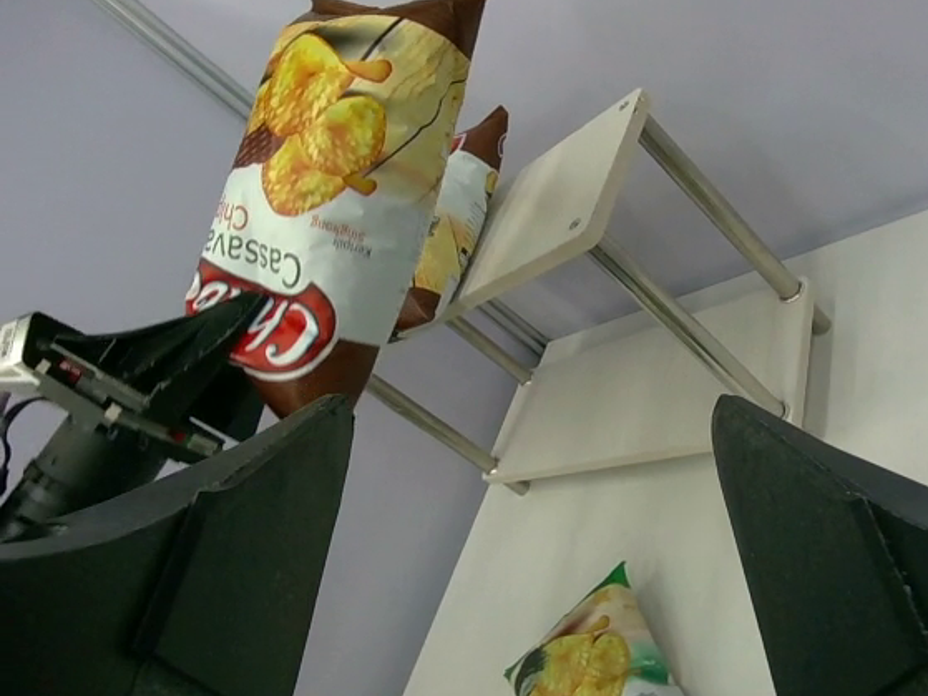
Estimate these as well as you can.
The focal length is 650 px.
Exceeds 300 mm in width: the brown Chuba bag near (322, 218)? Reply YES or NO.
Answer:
NO.
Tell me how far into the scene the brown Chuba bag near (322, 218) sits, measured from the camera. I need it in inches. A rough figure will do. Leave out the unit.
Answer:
14
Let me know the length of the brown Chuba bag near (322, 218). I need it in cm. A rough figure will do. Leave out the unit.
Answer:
23
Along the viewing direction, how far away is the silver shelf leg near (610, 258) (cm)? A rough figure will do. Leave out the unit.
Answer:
51
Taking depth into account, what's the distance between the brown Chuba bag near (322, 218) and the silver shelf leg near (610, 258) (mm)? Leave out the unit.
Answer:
239
